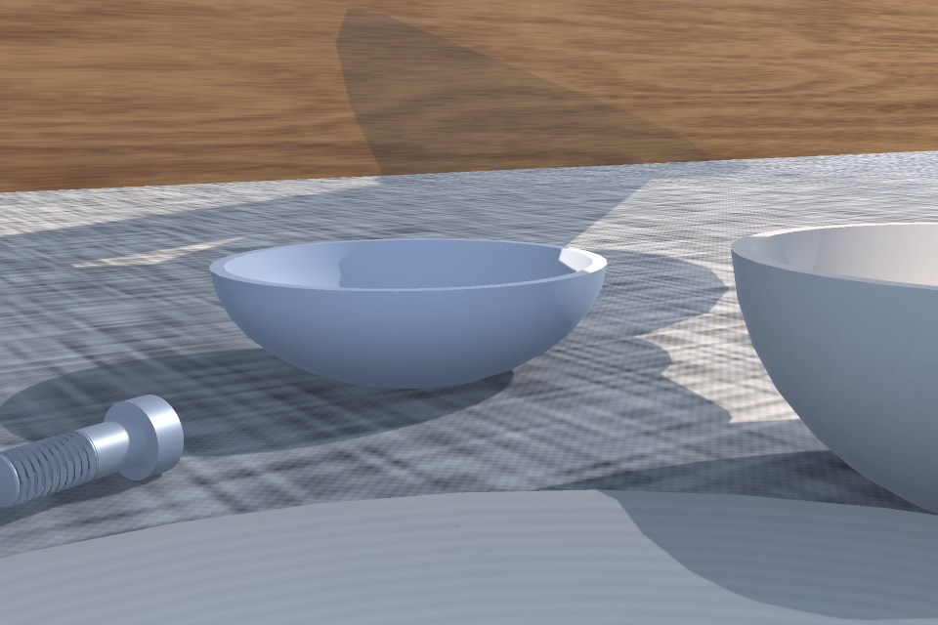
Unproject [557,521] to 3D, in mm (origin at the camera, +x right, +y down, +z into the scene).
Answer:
(9, 22, 126)

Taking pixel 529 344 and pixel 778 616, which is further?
pixel 529 344

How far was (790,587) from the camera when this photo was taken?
0.374ft

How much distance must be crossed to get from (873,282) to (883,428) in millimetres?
20

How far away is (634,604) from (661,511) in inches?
0.67

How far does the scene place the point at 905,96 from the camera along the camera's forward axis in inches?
49.93

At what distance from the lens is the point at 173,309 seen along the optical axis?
1.115ft

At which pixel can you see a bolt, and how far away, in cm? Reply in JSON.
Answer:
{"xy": [95, 451], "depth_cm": 17.5}

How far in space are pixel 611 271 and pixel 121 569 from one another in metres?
0.306

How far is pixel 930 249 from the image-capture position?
0.211 m

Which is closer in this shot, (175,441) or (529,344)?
(175,441)

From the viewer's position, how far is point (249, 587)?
0.113 m

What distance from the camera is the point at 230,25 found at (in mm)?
855

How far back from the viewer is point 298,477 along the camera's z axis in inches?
7.36

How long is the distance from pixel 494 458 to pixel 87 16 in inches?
27.28

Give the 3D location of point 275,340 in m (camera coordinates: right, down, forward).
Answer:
(-0.037, 0.005, 0.233)

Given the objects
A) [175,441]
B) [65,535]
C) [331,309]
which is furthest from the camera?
[331,309]

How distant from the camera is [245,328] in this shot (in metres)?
0.240
